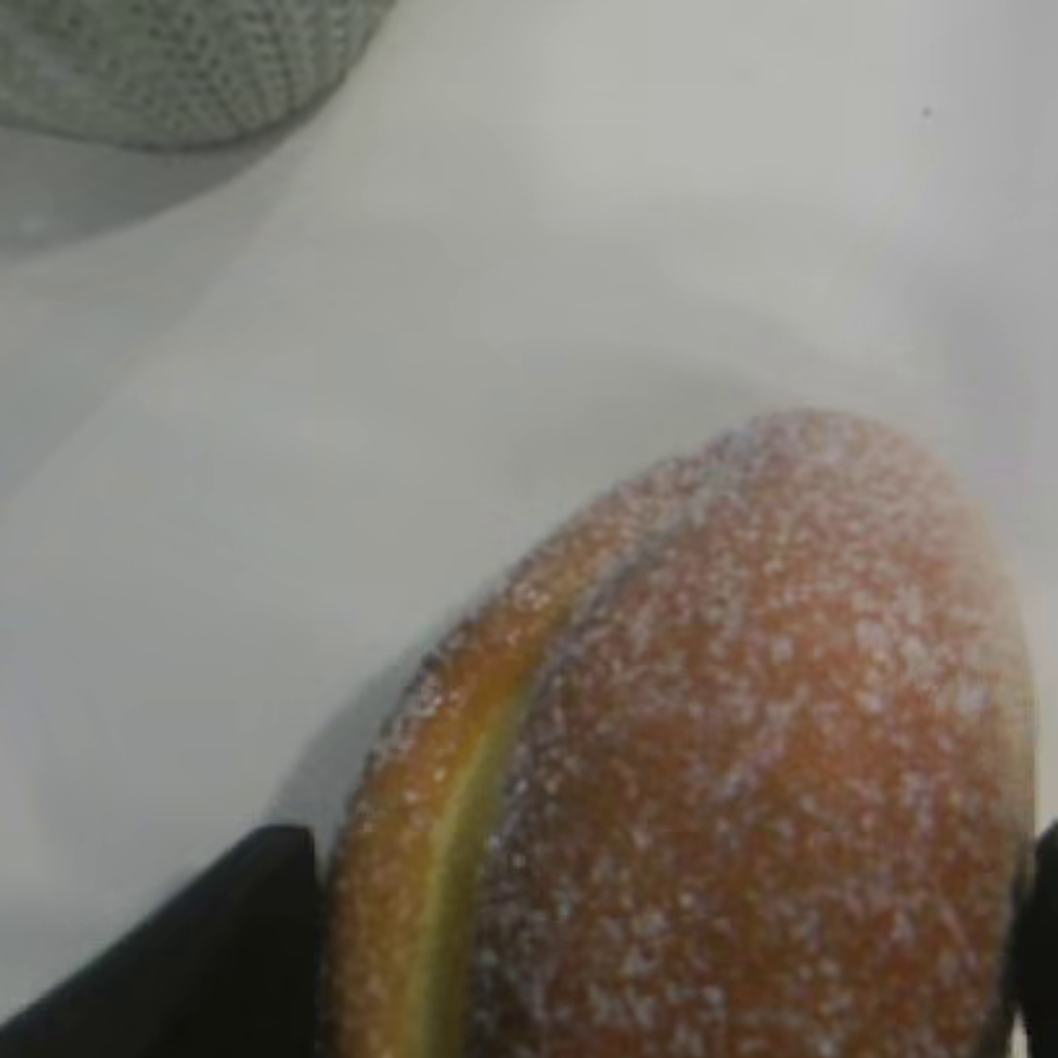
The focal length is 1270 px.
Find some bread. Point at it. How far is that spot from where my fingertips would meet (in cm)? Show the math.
Where the fingertips would meet: at (674, 918), depth ≈ 12.0 cm
Bread: at (684, 851), depth ≈ 9.7 cm
Forward = object depth - fingertip depth = 9.7 - 12.0 = -2.3 cm
Right of the fingertips ≈ 0.0 cm
Down from the fingertips ≈ -1.1 cm
Distance = √(forward² + right² + down²) = √((-2.3)² + 0.0² + (-1.1)²) = 2.5 cm
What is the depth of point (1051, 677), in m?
0.160
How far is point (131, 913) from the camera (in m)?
0.157
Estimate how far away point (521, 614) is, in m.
0.119
